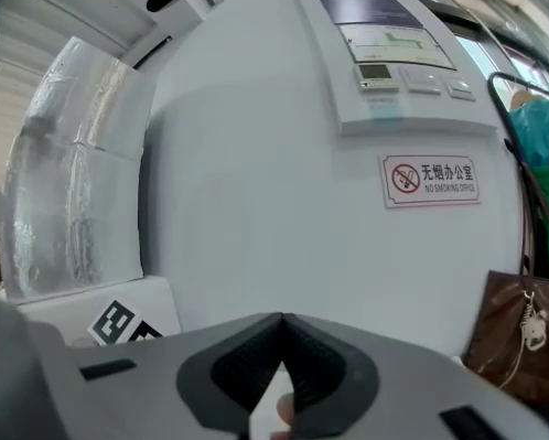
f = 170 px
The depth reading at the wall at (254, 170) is 398 mm.
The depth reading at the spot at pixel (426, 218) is 273 mm.
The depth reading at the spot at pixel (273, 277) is 358 mm.
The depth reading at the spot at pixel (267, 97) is 409 mm.
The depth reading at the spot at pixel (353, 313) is 301 mm.
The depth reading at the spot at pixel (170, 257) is 454 mm.
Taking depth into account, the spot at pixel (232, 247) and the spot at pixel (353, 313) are 315 mm apart.
